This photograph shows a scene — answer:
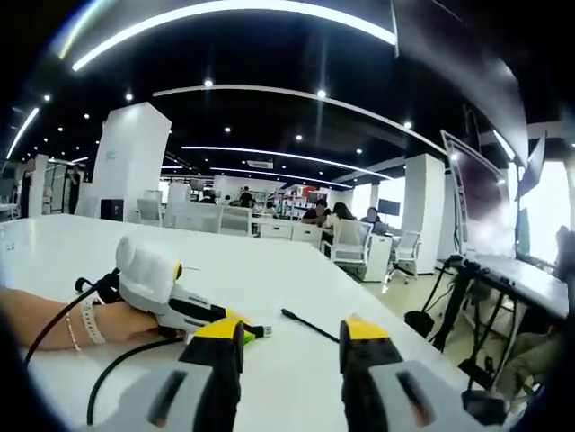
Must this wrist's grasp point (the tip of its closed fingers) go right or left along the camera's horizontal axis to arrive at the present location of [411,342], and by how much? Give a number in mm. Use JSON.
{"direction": "right", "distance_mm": 193}

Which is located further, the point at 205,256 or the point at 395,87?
the point at 395,87

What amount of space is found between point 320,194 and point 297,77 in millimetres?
3419

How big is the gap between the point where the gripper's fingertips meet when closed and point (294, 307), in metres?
0.24

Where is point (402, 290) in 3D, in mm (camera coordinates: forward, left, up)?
(2475, -1745, -940)

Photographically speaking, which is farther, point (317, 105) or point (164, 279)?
point (317, 105)

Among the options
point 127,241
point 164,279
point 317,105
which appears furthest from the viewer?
point 317,105

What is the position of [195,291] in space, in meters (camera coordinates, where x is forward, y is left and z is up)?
(0.344, 0.196, -0.127)

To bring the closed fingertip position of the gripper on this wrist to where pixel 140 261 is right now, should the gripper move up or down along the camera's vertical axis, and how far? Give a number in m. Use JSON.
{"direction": "up", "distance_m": 0.025}

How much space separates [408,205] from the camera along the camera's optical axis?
360.4cm

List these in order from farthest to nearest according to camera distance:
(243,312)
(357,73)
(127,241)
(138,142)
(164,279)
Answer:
(138,142)
(357,73)
(243,312)
(164,279)
(127,241)

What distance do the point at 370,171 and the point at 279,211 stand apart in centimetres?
301.9

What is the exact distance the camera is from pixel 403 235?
8.435 feet

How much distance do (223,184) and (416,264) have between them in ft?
17.23

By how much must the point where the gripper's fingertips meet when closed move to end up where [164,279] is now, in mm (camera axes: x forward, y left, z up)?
(28, 137, 6)

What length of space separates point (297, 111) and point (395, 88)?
1.87m

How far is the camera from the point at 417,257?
3.15 m

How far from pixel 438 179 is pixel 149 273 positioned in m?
4.55

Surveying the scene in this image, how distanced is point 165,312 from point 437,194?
4.45m

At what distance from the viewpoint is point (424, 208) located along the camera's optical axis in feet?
10.00

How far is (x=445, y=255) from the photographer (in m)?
3.50

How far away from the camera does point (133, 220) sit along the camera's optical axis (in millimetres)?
2342

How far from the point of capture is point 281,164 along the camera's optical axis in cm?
518.6

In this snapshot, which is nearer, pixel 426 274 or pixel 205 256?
pixel 205 256

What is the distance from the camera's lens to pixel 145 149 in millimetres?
2317

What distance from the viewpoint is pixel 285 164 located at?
5191 mm

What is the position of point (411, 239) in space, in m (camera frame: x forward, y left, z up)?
(2.644, -1.978, -0.163)
